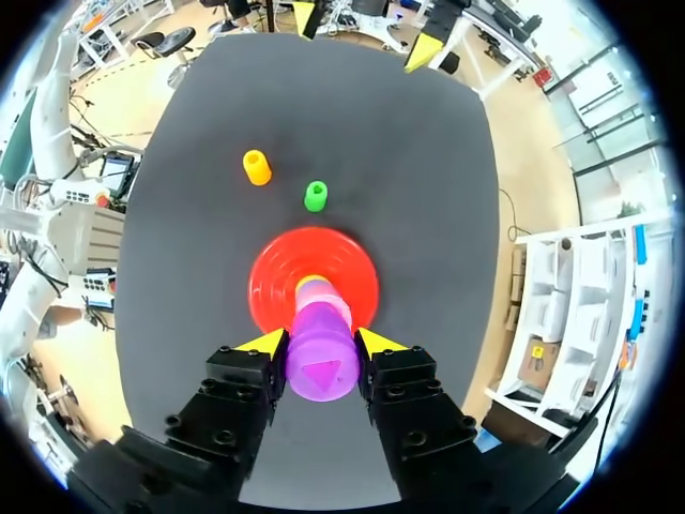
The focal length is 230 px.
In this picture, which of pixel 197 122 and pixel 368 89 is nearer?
pixel 197 122

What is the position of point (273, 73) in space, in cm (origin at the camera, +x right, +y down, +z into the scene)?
(-10.5, -33.1, 31.8)

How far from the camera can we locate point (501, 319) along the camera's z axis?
1128 mm

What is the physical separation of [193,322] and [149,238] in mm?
153

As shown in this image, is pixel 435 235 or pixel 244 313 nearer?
pixel 244 313

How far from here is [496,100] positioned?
128.9 cm

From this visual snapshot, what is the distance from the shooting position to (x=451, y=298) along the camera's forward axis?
0.331m

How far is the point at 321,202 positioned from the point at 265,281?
0.395 feet

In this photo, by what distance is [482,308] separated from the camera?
0.339 m

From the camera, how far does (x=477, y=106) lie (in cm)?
37.9

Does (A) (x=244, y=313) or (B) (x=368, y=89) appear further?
(B) (x=368, y=89)

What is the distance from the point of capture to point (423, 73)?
362mm

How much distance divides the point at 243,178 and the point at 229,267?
0.129m

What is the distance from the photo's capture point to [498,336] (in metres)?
1.119

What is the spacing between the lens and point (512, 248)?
1168 millimetres

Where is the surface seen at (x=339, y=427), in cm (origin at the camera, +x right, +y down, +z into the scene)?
(1.7, 30.0, 29.6)

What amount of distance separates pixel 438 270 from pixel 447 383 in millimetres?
222

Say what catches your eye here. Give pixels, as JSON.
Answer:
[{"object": "purple cylinder", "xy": [321, 359]}]
